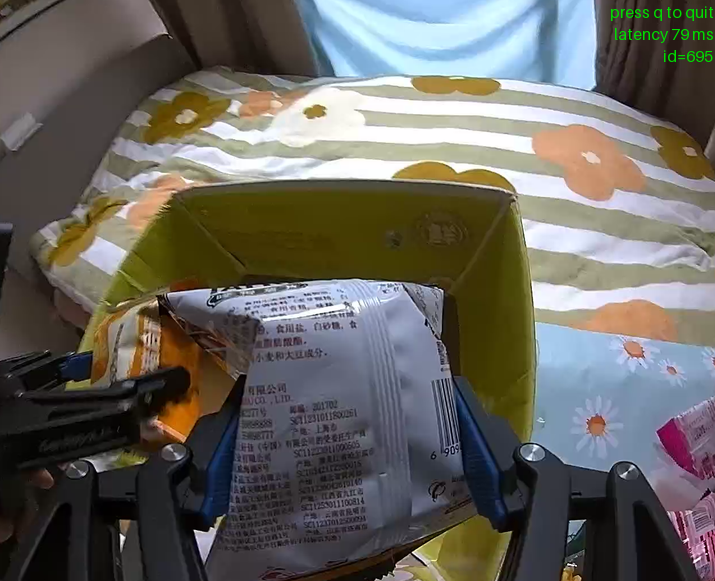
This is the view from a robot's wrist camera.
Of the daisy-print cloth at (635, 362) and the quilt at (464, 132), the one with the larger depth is the quilt.
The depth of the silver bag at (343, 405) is 9 cm.
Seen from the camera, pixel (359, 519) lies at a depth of 8 cm.
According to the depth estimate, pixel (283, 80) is 112 cm from the camera.
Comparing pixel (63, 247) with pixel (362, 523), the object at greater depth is pixel (63, 247).
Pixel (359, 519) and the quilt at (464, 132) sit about 84 cm from each other.
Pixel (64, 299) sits 64 cm from the camera.
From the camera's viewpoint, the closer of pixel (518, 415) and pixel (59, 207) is pixel (518, 415).
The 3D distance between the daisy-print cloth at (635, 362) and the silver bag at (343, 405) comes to 31 cm.
